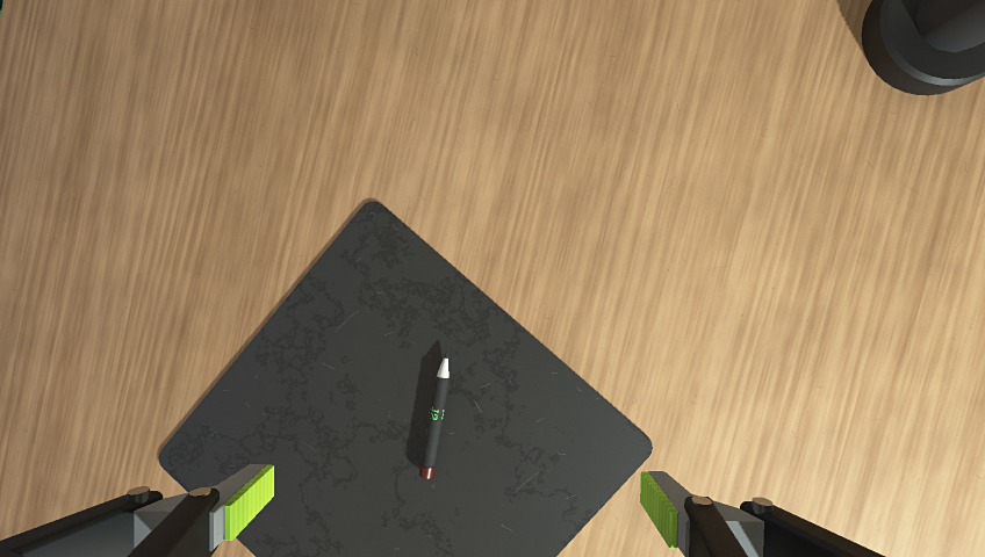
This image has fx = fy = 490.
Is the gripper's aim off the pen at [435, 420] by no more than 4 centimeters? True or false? False.
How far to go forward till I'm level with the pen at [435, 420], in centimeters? 22.4
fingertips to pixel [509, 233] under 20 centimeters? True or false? False.
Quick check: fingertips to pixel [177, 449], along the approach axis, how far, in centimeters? 25.6
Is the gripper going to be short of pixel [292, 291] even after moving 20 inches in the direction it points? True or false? False.
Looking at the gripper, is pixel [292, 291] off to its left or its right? left
